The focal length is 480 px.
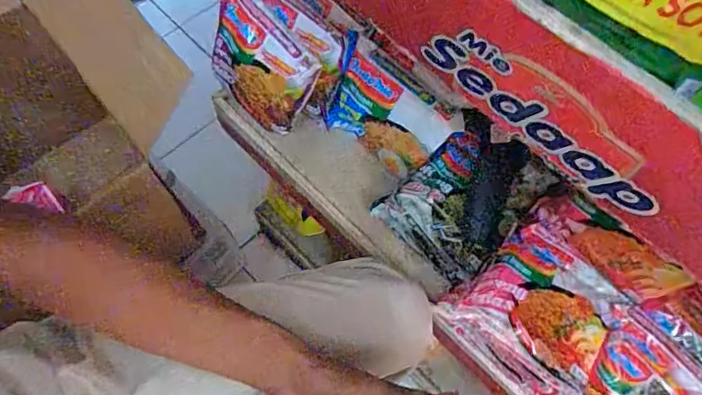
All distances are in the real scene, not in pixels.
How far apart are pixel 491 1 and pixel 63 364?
0.43 meters

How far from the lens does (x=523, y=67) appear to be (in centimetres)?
19.9

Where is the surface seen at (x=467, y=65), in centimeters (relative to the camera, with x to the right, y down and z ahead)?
(5.5, -6.2, 22.4)

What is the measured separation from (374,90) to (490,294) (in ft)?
0.83

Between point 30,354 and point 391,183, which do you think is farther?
point 391,183

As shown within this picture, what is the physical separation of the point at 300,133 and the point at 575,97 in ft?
1.51

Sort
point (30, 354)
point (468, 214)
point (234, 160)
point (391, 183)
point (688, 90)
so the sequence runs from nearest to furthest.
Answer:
point (688, 90), point (30, 354), point (468, 214), point (391, 183), point (234, 160)

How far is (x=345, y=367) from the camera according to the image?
0.41 metres

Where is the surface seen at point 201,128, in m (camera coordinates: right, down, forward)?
(-0.366, -0.171, 1.176)

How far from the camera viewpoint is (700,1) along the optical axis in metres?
0.15

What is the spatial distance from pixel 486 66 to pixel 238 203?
1.11m

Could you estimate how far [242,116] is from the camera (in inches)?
24.39

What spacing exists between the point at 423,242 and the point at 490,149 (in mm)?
127

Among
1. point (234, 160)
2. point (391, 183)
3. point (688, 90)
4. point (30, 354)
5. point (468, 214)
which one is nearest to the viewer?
point (688, 90)

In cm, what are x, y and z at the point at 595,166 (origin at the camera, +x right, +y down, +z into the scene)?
(10.7, -1.4, 21.0)

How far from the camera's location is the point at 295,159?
608 millimetres

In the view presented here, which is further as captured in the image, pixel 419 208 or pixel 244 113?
pixel 244 113

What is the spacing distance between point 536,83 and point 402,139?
349mm

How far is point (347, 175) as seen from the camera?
60.7 centimetres

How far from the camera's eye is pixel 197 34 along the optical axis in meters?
1.37

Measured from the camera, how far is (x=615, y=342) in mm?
449

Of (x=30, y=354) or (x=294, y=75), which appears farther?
(x=294, y=75)

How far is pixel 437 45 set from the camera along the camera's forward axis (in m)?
0.23
